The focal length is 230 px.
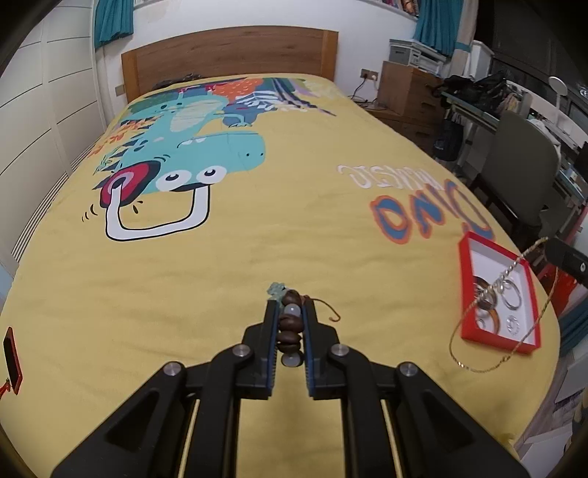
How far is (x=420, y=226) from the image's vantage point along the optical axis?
0.38m

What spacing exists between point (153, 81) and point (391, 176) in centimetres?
165.1

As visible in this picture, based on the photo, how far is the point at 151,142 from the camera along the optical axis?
599 mm

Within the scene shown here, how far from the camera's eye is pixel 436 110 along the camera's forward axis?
1290 mm

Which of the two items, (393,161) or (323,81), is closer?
(393,161)

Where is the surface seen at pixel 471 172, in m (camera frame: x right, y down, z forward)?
(1.542, -0.639, 1.394)

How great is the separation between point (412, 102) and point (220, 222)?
5.623 feet

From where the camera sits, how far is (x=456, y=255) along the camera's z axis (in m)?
0.34

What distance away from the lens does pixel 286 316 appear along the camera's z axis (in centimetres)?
10.8

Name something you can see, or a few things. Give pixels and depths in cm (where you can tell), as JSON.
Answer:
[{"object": "thin chain necklace", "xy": [510, 270]}, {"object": "bed", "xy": [257, 239], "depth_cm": 33.3}]

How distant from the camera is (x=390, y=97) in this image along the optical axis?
4.572 feet

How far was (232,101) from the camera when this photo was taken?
0.91 metres

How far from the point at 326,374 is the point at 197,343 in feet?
0.71

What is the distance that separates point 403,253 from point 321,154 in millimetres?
336

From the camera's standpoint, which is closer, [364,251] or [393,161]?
[364,251]

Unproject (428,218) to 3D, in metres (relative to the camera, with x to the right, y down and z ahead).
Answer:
(0.276, -0.059, 0.391)

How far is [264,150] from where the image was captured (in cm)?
53.4

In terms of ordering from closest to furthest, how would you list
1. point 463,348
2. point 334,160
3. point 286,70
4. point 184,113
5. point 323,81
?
point 463,348
point 334,160
point 184,113
point 323,81
point 286,70
